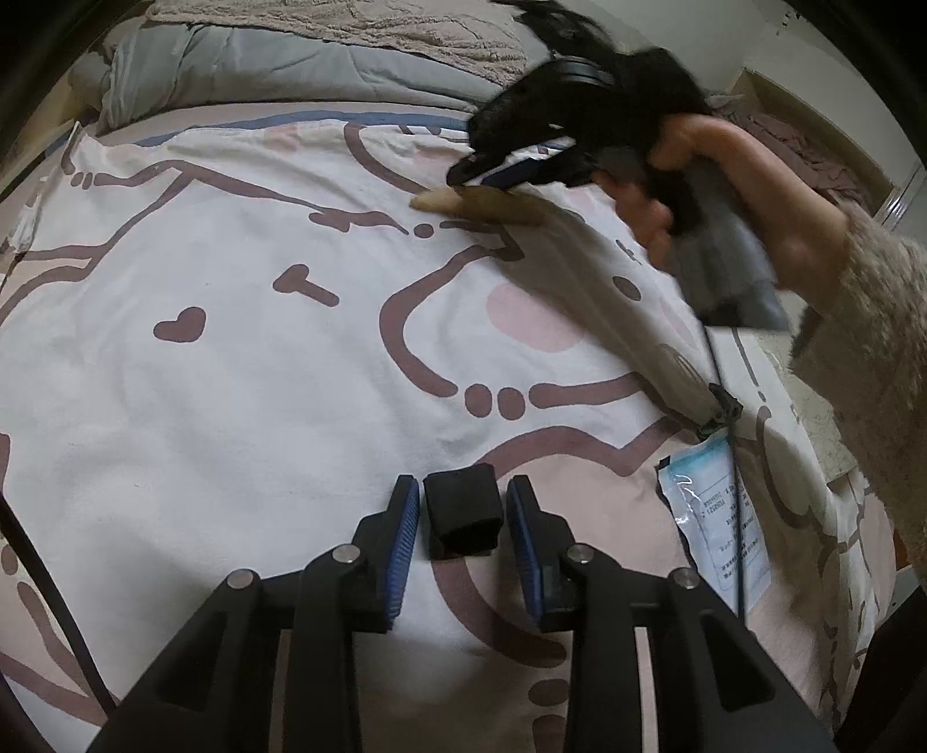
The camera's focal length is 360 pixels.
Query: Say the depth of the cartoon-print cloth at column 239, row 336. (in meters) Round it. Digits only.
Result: 0.12
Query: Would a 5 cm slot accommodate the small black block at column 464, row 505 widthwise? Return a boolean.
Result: true
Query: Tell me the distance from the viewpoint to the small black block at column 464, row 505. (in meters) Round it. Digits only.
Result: 0.11
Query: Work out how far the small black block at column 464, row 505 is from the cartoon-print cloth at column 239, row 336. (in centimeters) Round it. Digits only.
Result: 11
